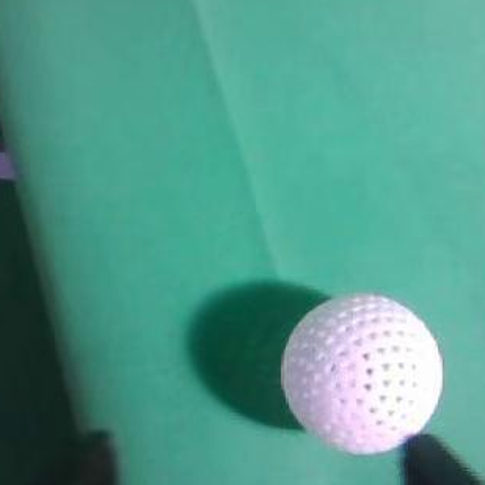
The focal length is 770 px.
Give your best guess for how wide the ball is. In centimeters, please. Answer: 4 cm
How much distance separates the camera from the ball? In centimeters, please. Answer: 18 cm
